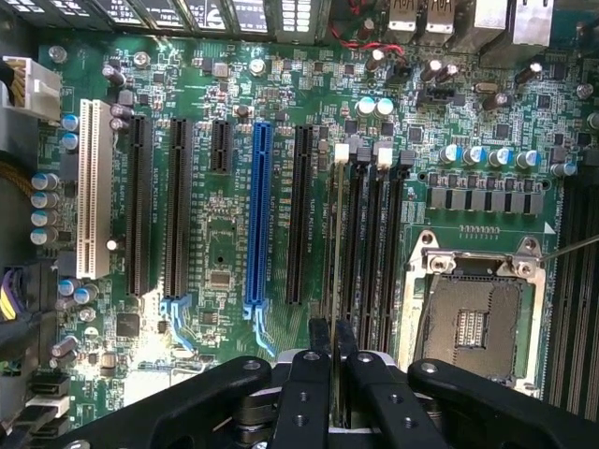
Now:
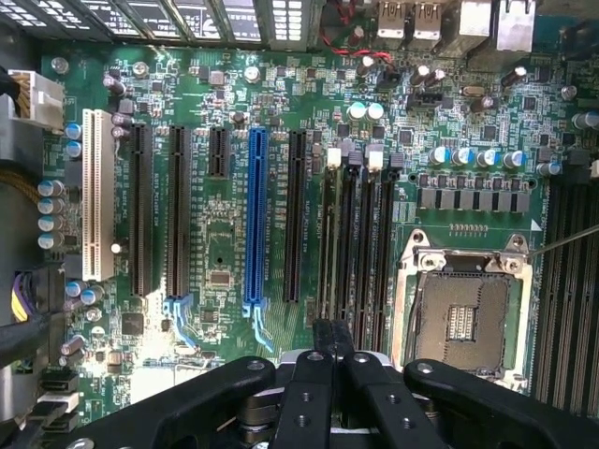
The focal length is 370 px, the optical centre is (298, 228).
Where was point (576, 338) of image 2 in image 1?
[590, 346]
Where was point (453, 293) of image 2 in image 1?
[463, 297]
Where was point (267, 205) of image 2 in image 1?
[270, 202]
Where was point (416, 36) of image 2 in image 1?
[428, 29]
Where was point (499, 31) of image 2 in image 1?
[515, 24]
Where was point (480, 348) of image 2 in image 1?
[490, 355]
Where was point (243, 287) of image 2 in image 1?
[244, 288]
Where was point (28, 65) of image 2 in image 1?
[25, 52]
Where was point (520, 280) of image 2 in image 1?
[533, 284]
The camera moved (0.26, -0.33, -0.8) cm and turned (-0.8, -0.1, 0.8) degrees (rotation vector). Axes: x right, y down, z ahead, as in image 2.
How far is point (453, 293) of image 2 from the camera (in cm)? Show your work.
In image 1: (463, 297)
Lens distortion: small
With the camera's turn undone = (463, 297) rotated by (0.8, 0.1, -0.8) degrees = (464, 289)
Parallax in x = 464 - 453 = 11 px
Pixels from centre = 464 - 298 = 166 px
Depth = (focal length × move right - pixels from centre × move ahead) / parallax = (370 × 0.26 - 166 × (-0.8)) / 11 = (96.2 - (-132.8)) / 11 = 229 / 11 = 20.8 cm
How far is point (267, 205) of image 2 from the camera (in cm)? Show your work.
In image 1: (270, 202)
Lens distortion: small
With the camera's turn undone = (270, 202) rotated by (0.8, 0.1, -0.8) degrees = (270, 197)
Parallax in y = 197 - 205 = -8 px, too small to triangulate
Estimated depth ≈ 19.7 cm
